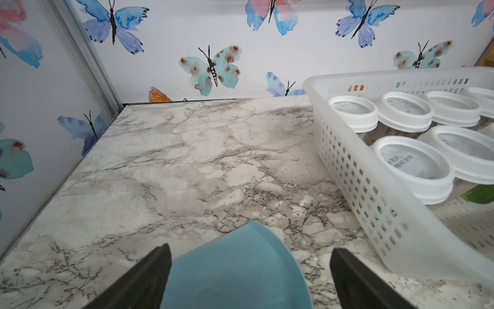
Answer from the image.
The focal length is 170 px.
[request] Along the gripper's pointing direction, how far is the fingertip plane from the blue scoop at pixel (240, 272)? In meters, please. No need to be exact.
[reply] 0.04 m or so.
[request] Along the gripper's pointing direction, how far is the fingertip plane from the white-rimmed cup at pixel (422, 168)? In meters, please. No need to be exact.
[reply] 0.07 m or so.
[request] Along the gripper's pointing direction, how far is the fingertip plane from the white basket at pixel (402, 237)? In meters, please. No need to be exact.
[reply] 0.03 m or so.
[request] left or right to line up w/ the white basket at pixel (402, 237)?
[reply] Right for the white basket at pixel (402, 237).
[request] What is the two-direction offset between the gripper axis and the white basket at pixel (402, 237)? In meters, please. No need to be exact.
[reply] Move the gripper 0.12 m right and 0.02 m down.
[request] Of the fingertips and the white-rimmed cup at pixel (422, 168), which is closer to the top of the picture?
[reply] The white-rimmed cup at pixel (422, 168) is closer to the top edge than the fingertips.
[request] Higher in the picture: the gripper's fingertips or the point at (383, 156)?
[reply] The point at (383, 156) is higher in the picture.
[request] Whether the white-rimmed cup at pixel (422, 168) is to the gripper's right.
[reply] Yes.
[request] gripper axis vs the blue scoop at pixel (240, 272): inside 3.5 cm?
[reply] No.
